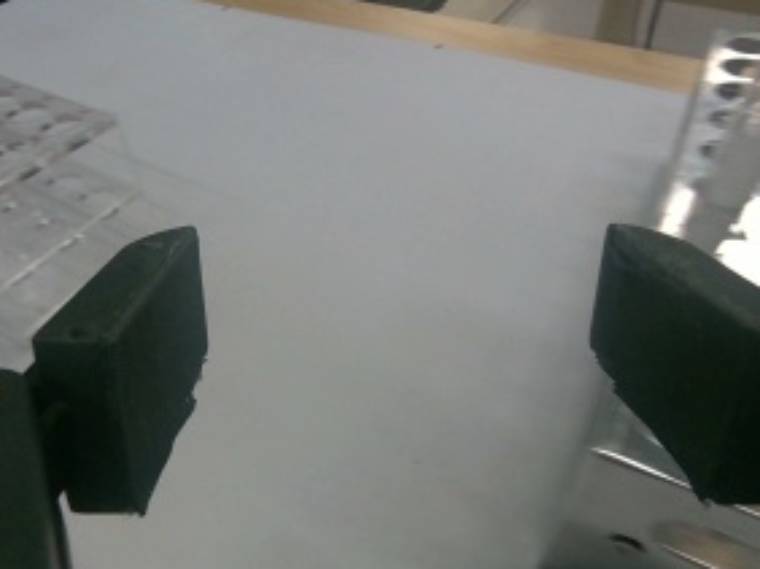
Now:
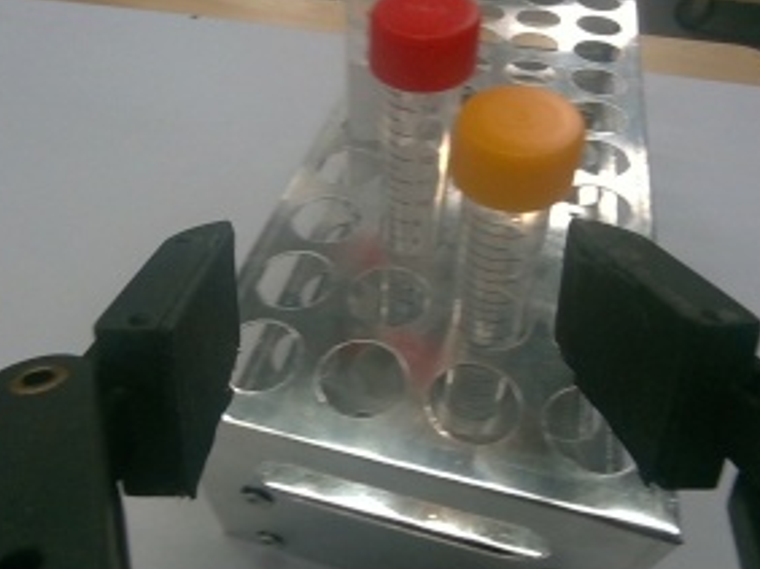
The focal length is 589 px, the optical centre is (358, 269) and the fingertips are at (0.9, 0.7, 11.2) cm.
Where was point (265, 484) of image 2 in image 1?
[658, 540]
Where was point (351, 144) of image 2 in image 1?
[704, 206]
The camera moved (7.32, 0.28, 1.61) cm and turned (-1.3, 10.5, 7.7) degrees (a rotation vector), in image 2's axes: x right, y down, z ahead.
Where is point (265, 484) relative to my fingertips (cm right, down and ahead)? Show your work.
In image 1: (658, 540)
Lens distortion: small
Without the rotation = (658, 540) rotated by (1.3, -10.5, -7.7) degrees = (560, 472)
Shift in x = 560 - 265 = 295 px
Pixels from centre = 560 - 358 = 202 px
Depth = (focal length × move right - pixels from centre × move ahead) / shift = (589 × 7.32 - 202 × 1.61) / 295 = (4311.48 - 325.22) / 295 = 3986.26 / 295 = 13.5 cm
Right of the camera = (x - centre x) × depth / focal length = (265 - 358) × 13.5 / 589 = -2.1 cm
Down from the camera = (y - centre y) × depth / focal length = (484 - 269) × 13.5 / 589 = 4.9 cm
From the fingertips = (right, down, depth) - fingertips = (-2.1, 4.9, 13.5) - (0.9, 0.7, 11.2) = (-3.0, 4.2, 2.3) cm
Between the fingers? no
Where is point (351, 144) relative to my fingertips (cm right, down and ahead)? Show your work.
In image 1: (704, 206)
Lens distortion: small
Without the rotation = (704, 206) rotated by (1.3, -10.5, -7.7) degrees = (562, 163)
Shift in x = 562 - 351 = 211 px
Pixels from centre = 562 - 358 = 204 px
Depth = (focal length × move right - pixels from centre × move ahead) / shift = (589 × 7.32 - 204 × 1.61) / 211 = (4311.48 - 328.44) / 211 = 3983.04 / 211 = 18.9 cm
Right of the camera = (x - centre x) × depth / focal length = (351 - 358) × 18.9 / 589 = -0.2 cm
Down from the camera = (y - centre y) × depth / focal length = (144 - 269) × 18.9 / 589 = -4.0 cm
From the fingertips = (right, down, depth) - fingertips = (-0.2, -4.0, 18.9) - (0.9, 0.7, 11.2) = (-1.1, -4.7, 7.7) cm
Between the fingers? no
